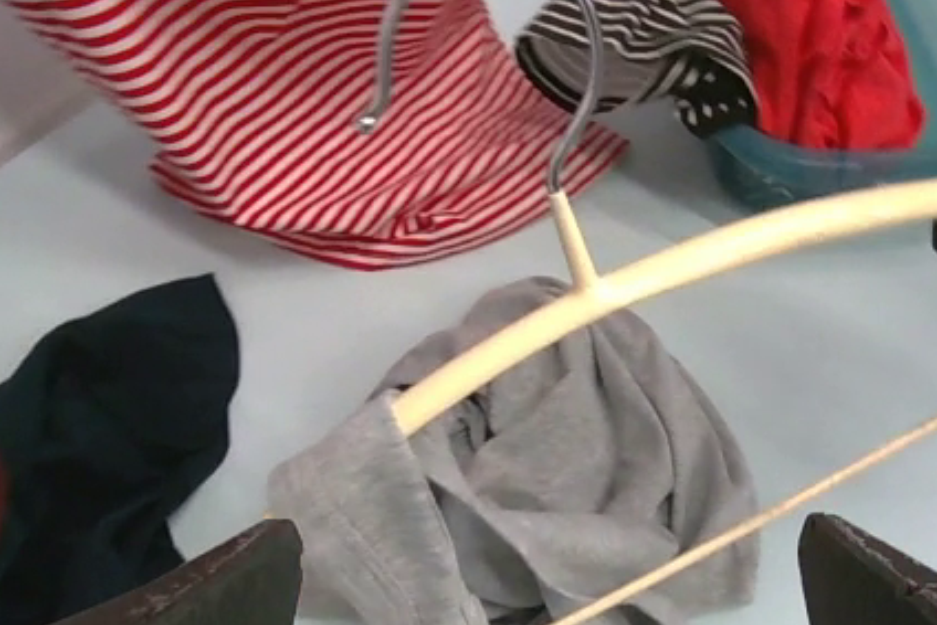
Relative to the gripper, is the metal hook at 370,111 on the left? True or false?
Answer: True.
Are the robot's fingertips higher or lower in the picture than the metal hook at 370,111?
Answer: Lower.
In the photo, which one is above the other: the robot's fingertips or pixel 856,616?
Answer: The robot's fingertips.
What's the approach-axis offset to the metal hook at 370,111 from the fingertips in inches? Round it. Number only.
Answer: 16
